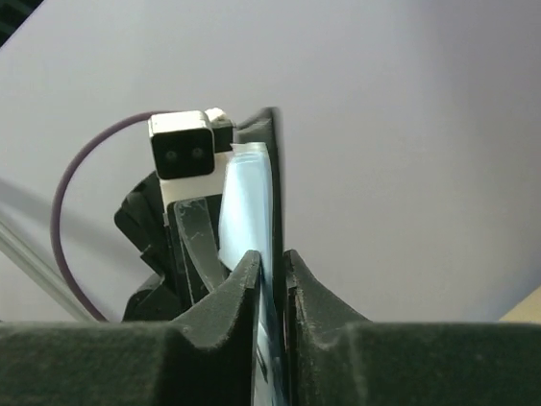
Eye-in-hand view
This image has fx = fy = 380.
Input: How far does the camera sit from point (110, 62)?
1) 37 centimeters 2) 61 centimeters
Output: 2
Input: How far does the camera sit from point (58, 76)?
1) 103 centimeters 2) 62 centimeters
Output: 2
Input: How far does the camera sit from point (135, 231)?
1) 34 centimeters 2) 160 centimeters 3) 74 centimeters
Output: 1
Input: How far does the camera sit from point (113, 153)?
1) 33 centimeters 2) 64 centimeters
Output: 2
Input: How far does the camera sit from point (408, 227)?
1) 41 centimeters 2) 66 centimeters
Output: 2
